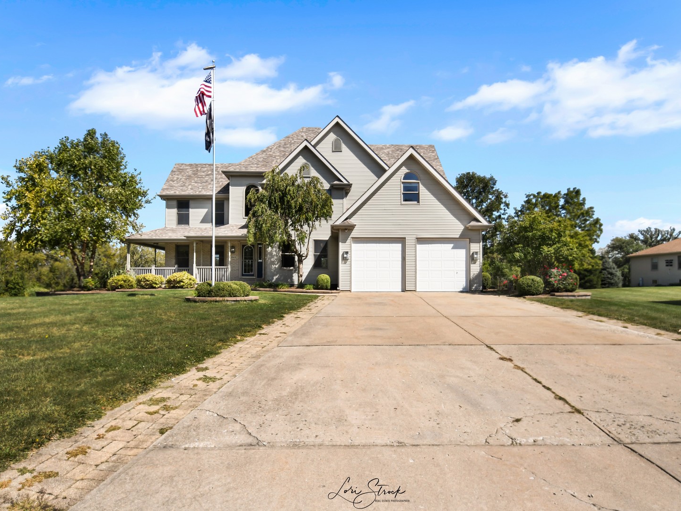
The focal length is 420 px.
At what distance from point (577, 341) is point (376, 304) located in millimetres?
7344

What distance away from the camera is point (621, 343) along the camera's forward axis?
311 inches

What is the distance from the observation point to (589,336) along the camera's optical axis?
8.62 meters

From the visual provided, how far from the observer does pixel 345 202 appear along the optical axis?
24.9 meters

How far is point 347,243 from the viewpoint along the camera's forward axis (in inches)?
835

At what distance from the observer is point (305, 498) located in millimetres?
2784

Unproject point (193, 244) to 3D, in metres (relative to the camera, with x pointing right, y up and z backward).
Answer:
(-8.97, 0.68, -25.17)

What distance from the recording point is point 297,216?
20808 mm

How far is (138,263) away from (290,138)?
117 ft

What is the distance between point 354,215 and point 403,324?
11.7 metres

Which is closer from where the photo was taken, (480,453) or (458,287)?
(480,453)

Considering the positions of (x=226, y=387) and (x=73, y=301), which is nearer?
(x=226, y=387)

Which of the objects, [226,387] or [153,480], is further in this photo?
[226,387]

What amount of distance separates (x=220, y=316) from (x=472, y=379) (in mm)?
7476

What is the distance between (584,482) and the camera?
3.03 meters

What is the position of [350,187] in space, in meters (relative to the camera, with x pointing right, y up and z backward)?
(0.56, 4.07, -24.79)

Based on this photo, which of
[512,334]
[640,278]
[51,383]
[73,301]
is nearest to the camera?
[51,383]

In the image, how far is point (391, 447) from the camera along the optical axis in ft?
11.7

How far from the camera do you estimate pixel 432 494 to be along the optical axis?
2.85 metres

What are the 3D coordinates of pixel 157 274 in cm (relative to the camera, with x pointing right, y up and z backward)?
(-1108, -112, -2495)

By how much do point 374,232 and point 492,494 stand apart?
61.2 ft

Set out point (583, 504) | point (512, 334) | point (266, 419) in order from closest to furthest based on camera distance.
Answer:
point (583, 504)
point (266, 419)
point (512, 334)

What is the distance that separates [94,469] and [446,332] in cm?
705
